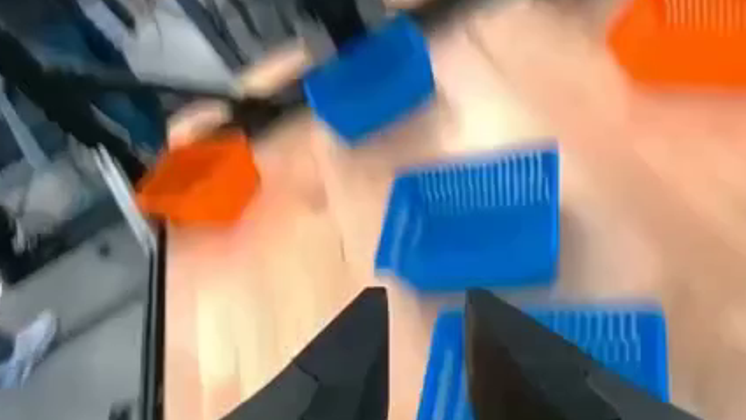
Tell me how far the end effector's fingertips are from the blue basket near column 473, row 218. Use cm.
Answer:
approx. 43.4 centimetres
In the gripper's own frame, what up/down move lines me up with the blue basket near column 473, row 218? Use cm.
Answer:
down: 14.1 centimetres
